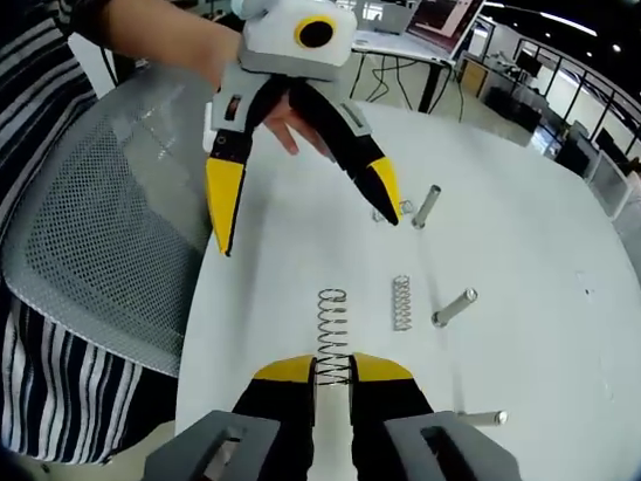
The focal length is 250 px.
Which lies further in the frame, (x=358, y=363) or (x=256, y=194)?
(x=256, y=194)

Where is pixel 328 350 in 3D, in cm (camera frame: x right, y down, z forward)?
(0.6, 8.8, 18.5)

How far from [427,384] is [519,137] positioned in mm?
4230

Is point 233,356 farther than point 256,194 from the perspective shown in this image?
No

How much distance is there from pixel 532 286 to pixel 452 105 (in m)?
3.493

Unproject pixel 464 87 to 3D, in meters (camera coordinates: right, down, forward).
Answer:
(2.624, -2.847, 3.346)

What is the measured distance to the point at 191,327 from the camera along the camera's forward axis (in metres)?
0.184

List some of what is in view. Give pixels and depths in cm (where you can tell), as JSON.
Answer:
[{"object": "loose spring", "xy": [402, 303], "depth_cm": 21.4}, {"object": "held spring", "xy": [332, 324], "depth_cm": 19.9}, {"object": "grey mesh chair", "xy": [94, 241]}]

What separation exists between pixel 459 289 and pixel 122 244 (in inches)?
12.97

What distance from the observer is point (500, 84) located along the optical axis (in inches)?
111.02

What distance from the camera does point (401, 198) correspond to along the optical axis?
304 mm

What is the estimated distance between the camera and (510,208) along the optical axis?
32.5cm

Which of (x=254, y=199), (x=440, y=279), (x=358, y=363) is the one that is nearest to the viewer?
(x=358, y=363)

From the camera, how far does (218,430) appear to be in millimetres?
46

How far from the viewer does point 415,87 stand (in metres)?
2.533

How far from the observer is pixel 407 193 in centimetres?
31.1

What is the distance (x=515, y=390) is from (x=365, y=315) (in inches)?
7.27

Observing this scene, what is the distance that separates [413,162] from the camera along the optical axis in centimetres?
36.2
